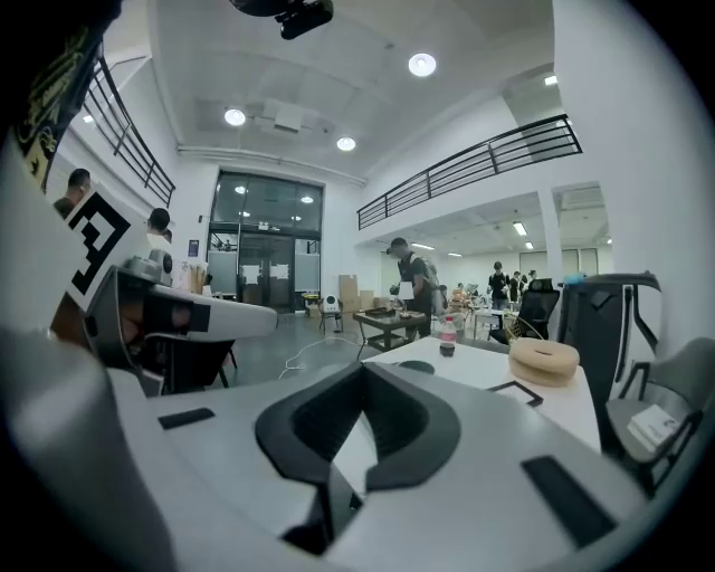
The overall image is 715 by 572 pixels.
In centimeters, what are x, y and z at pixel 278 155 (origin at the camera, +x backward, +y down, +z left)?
(-441.9, -419.0, 270.8)

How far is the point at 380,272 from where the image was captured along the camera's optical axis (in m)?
6.98

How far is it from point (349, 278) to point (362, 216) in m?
2.39

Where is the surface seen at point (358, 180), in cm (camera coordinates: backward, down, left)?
(-587.5, -396.1, 13.9)

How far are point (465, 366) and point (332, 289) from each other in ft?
18.20

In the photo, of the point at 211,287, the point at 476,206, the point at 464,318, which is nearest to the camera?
the point at 476,206

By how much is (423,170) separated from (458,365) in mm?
4515

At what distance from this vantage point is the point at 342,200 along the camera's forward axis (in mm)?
5936

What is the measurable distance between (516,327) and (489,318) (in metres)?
0.87

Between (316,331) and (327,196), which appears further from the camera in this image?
(327,196)

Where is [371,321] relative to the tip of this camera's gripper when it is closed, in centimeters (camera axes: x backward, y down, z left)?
(-158.9, 32.6, -10.7)

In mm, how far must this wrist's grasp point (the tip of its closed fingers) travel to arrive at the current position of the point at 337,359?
2298

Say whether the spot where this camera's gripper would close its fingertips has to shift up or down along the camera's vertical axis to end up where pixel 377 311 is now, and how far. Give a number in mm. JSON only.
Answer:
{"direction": "down", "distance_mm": 277}

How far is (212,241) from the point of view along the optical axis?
158.43 inches

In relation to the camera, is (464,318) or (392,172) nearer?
(464,318)

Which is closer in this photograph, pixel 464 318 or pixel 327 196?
pixel 464 318

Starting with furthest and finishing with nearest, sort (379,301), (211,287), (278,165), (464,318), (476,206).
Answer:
(379,301), (278,165), (211,287), (464,318), (476,206)

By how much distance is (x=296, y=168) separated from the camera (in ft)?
16.30

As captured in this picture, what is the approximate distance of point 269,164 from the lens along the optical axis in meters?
4.51

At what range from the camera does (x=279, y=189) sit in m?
5.06

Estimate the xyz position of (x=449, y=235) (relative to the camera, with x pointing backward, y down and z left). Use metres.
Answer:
(-4.508, -1.424, -2.561)

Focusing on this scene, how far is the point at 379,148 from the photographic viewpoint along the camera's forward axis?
14.195ft

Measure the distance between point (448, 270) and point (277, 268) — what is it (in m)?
6.07

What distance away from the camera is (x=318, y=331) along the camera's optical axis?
3487mm

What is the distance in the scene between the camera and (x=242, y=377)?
1.53m

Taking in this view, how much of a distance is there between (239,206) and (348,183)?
397.0 cm

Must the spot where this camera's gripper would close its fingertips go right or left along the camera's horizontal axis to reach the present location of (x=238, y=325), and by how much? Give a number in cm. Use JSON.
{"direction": "left", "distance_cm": 8.2}
